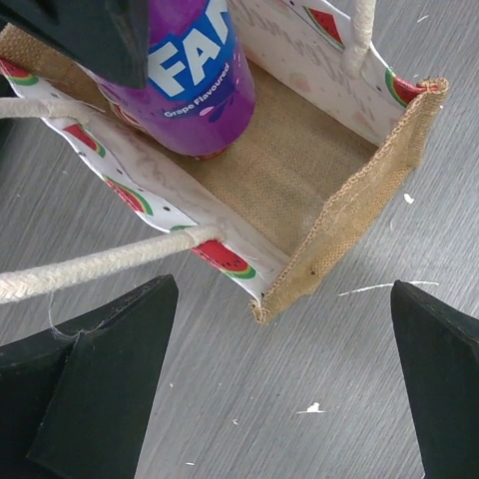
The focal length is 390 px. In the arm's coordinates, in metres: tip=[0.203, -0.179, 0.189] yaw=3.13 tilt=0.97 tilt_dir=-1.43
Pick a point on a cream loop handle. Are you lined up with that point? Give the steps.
Cream loop handle: pixel (362, 15)
Spot straight below the gripper: (299, 282)
Offset right in the picture ≈ 0.030 m
Offset up in the picture ≈ 0.110 m
Picture right, in the arm's axes = (cos(yaw), sin(yaw)) = (cos(3.13), sin(3.13)) = (-1.000, 0.012)
Picture up, in the arm's axes = (-sin(yaw), cos(yaw)) = (-0.012, -1.000)
Move = offset right · picture right + offset up · picture up = 0.030 · (-1.000, 0.012) + 0.110 · (-0.012, -1.000) = (-0.031, -0.110) m
Goal = tip + move = (0.203, -0.179) + (-0.031, -0.110) = (0.172, -0.289) m
Length of the move = √((-0.031)² + (-0.110)²) = 0.114 m
Lined up (within 0.02 m)? 0.114 ≥ 0.02, so no
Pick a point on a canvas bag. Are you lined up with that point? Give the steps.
Canvas bag: pixel (298, 189)
Spot straight below the gripper: (299, 282)
Offset right in the picture ≈ -0.025 m
Offset up in the picture ≈ 0.073 m
Picture right, in the arm's axes = (cos(yaw), sin(yaw)) = (cos(3.13), sin(3.13)) = (-1.000, 0.012)
Picture up, in the arm's axes = (-sin(yaw), cos(yaw)) = (-0.012, -1.000)
Move = offset right · picture right + offset up · picture up = -0.025 · (-1.000, 0.012) + 0.073 · (-0.012, -1.000) = (0.024, -0.073) m
Goal = tip + move = (0.203, -0.179) + (0.024, -0.073) = (0.227, -0.252) m
Length of the move = √(0.024² + (-0.073)²) = 0.077 m
Lined up (within 0.02 m)? 0.077 ≥ 0.02, so no
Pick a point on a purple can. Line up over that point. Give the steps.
Purple can: pixel (196, 104)
Spot straight below the gripper: (299, 282)
Offset right in the picture ≈ -0.039 m
Offset up in the picture ≈ 0.075 m
Picture right, in the arm's axes = (cos(yaw), sin(yaw)) = (cos(3.13), sin(3.13)) = (-1.000, 0.012)
Picture up, in the arm's axes = (-sin(yaw), cos(yaw)) = (-0.012, -1.000)
Move = offset right · picture right + offset up · picture up = -0.039 · (-1.000, 0.012) + 0.075 · (-0.012, -1.000) = (0.038, -0.075) m
Goal = tip + move = (0.203, -0.179) + (0.038, -0.075) = (0.241, -0.254) m
Length of the move = √(0.038² + (-0.075)²) = 0.084 m
Lined up before moving (within 0.02 m)? 0.084 ≥ 0.02, so no
